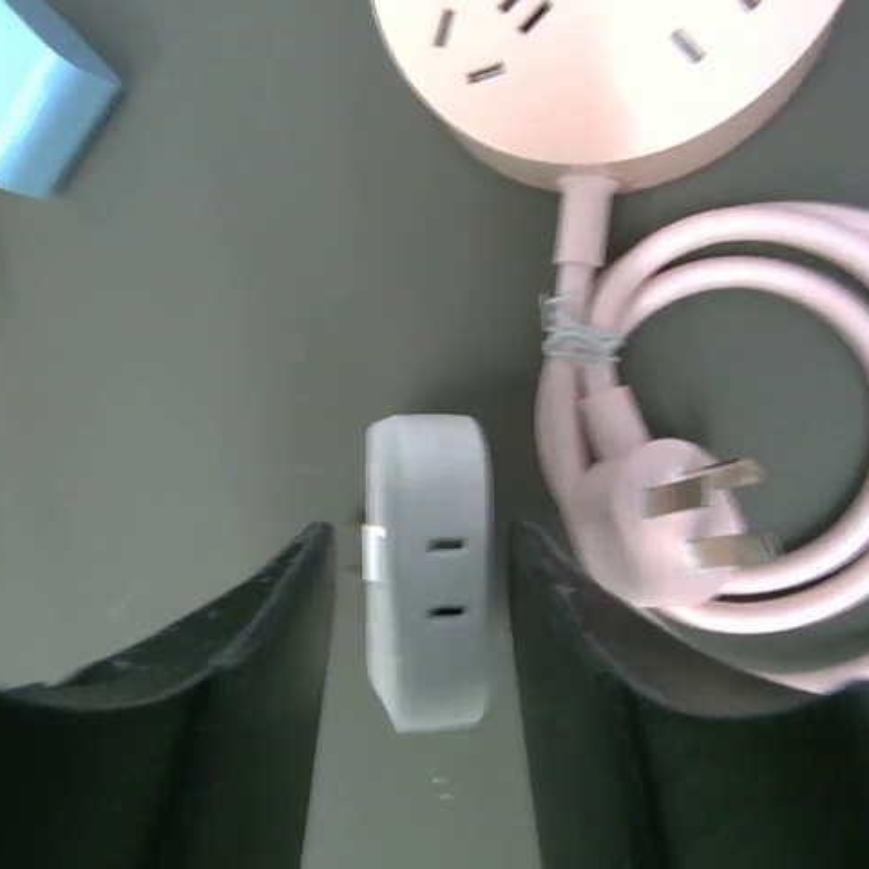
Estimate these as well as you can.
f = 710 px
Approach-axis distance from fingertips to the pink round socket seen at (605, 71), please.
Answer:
The pink round socket seen at (605, 71): 69 mm.
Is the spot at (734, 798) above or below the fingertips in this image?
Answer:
In the image, the spot at (734, 798) is below the fingertips.
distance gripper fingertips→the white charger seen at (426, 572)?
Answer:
Around 9 mm, I'd say.
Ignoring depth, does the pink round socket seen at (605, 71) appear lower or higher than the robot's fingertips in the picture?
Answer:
The pink round socket seen at (605, 71) is higher in the picture.
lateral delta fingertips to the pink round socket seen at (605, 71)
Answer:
Looks like 38 mm to the right.
